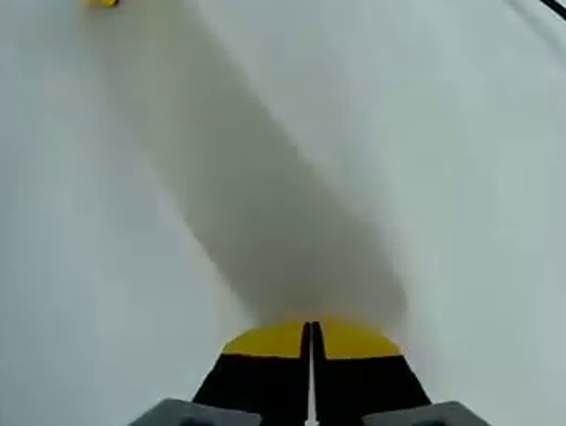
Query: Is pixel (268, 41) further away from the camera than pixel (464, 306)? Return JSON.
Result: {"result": true}
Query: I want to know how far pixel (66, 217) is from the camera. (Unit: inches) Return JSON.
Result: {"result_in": 7.1}
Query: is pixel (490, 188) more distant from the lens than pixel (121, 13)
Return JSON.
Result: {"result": false}
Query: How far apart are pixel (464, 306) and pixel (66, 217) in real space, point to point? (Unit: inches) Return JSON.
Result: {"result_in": 8.9}
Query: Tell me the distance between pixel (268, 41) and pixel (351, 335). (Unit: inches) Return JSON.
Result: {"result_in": 6.2}
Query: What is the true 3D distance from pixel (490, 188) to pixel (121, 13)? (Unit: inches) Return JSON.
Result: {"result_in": 10.2}
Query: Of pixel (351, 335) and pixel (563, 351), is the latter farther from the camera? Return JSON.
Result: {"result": true}
